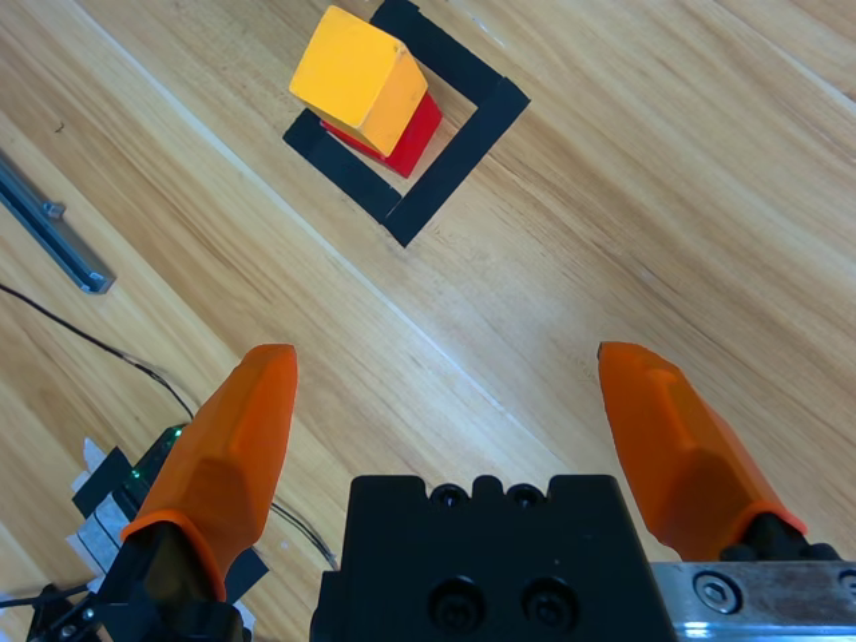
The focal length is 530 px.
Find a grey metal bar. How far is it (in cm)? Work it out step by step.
Location: (51, 230)
Edges: (35, 238), (64, 211)
Size in pixels = √((64 - 35)² + (238 - 211)²) = 40 px
Real size ≈ 2.6 cm
Depth = focal length · real size / size in pixels = 530 · 2.6 / 40 = 34.5 cm
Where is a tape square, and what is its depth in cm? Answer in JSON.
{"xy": [460, 147], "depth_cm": 28.4}
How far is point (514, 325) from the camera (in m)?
0.281
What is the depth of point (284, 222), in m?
0.311
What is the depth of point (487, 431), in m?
0.286
